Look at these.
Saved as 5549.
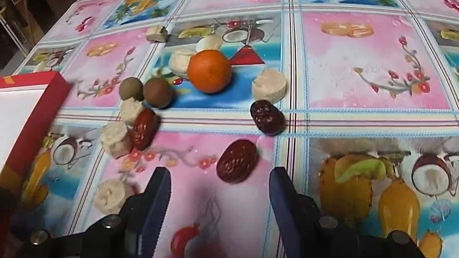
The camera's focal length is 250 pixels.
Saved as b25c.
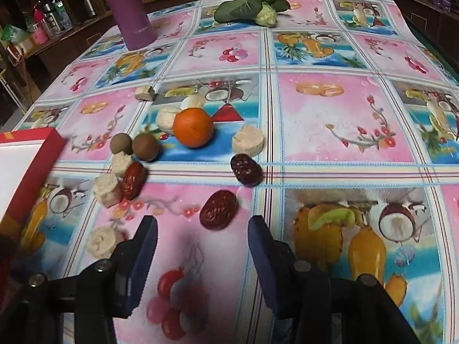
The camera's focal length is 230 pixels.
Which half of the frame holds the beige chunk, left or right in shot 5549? left
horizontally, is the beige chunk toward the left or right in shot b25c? left
